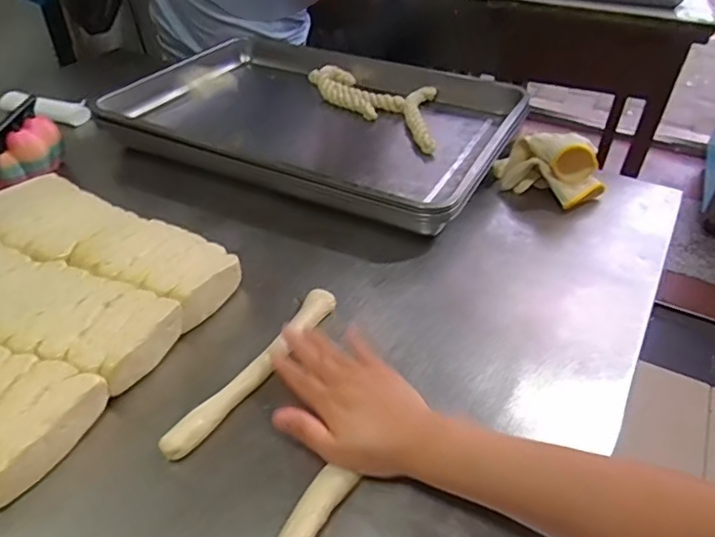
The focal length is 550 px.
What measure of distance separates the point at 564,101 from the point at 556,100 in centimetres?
4.8

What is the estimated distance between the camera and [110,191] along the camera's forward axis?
2.776 ft

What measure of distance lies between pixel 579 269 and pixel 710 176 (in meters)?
1.640

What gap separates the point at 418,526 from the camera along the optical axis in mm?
407

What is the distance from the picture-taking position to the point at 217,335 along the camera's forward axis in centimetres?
56.4

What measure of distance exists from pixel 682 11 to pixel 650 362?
77.2 cm

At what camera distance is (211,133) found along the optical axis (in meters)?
0.924

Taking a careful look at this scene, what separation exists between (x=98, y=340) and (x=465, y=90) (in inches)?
27.75

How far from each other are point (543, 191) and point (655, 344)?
0.829m

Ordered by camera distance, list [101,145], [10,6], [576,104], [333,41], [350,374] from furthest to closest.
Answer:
[576,104], [10,6], [333,41], [101,145], [350,374]

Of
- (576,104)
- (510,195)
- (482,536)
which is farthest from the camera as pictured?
(576,104)

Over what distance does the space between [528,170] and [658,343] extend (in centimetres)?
85.7

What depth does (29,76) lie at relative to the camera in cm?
162.9

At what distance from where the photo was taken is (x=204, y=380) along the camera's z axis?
0.518 metres

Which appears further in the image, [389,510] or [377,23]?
[377,23]

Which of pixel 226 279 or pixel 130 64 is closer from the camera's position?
pixel 226 279

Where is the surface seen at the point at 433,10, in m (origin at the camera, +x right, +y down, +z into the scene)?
(0.219, -0.742, 1.568)

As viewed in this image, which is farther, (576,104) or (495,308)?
(576,104)

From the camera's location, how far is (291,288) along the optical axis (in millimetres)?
614

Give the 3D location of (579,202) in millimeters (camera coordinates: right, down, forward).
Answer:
(300, -89, 724)

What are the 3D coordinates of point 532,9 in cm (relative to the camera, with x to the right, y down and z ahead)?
(34.1, -50.4, 105.2)

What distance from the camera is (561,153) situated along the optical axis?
2.296 feet

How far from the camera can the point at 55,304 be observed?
533mm
